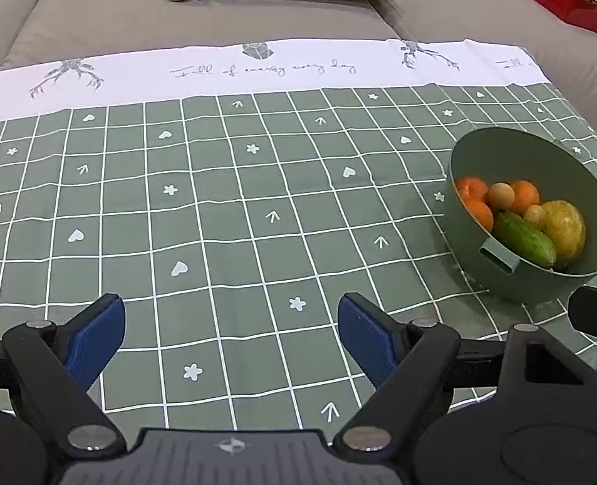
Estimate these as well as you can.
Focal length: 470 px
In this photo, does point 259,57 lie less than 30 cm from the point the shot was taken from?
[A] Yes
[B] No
B
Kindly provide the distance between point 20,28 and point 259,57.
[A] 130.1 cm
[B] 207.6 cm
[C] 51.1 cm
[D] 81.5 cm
C
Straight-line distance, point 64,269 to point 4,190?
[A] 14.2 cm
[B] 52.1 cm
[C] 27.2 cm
A
